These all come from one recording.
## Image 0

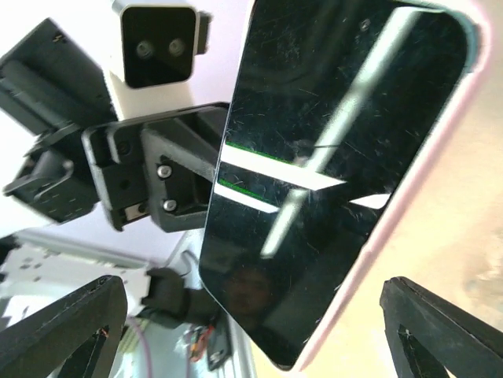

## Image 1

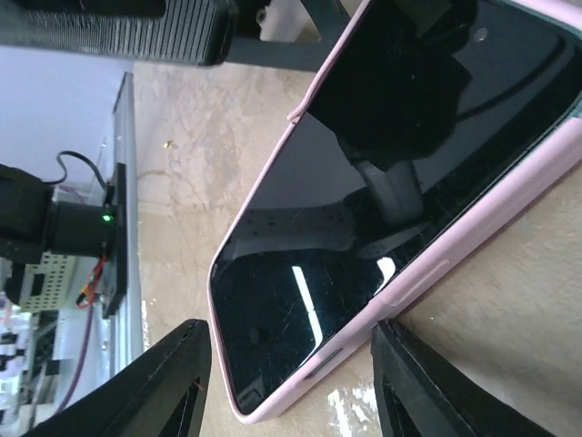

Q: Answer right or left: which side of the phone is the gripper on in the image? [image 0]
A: left
